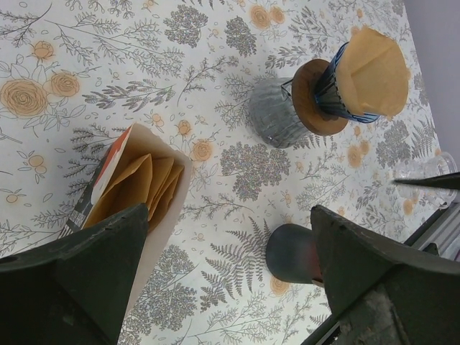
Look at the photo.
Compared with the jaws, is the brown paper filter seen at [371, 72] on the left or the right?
right
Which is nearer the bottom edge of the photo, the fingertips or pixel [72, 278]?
pixel [72, 278]
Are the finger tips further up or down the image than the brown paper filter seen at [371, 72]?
down
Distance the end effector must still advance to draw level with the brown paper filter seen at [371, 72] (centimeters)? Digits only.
23.4
